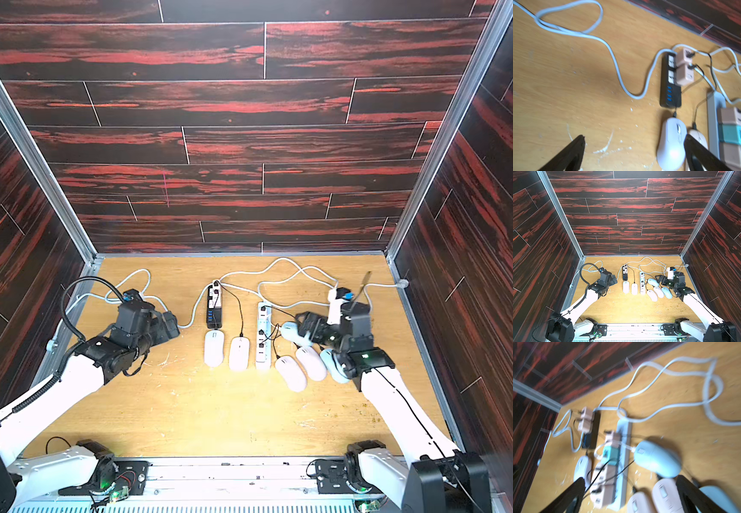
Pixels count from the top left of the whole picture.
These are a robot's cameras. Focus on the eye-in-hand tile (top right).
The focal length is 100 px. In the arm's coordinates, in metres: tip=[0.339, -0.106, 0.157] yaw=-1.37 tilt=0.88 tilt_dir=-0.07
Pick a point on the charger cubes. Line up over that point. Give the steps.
Charger cubes: pixel (684, 75)
Where the gripper would land: (611, 130)
Error right in the image ≈ 0.160 m
Error up in the image ≈ 0.118 m
Image right, in the arm's axes = (cos(yaw), sin(yaw)) = (cos(-1.37), sin(-1.37)) = (0.199, -0.980)
Image up, in the arm's axes = (-sin(yaw), cos(yaw)) = (0.980, 0.199)
Move = error right × image right + error up × image up = 0.160 × (0.199, -0.980) + 0.118 × (0.980, 0.199) = (0.147, -0.133) m
New position = tip + move = (0.339, -0.106) + (0.147, -0.133) = (0.486, -0.239) m
Length of the move = √(0.147² + (-0.133)²) = 0.198 m
Already lined up (within 0.02 m)? 0.198 ≥ 0.02, so no
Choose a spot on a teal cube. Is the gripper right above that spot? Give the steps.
Teal cube: pixel (729, 134)
Where the gripper would land: (611, 130)
Error right in the image ≈ 0.280 m
Error up in the image ≈ -0.010 m
Image right, in the arm's axes = (cos(yaw), sin(yaw)) = (cos(-1.37), sin(-1.37)) = (0.199, -0.980)
Image up, in the arm's axes = (-sin(yaw), cos(yaw)) = (0.980, 0.199)
Move = error right × image right + error up × image up = 0.280 × (0.199, -0.980) + (-0.010) × (0.980, 0.199) = (0.046, -0.276) m
New position = tip + move = (0.339, -0.106) + (0.046, -0.276) = (0.385, -0.382) m
Length of the move = √(0.046² + (-0.276)²) = 0.280 m
Lined up (within 0.02 m)? 0.280 ≥ 0.02, so no
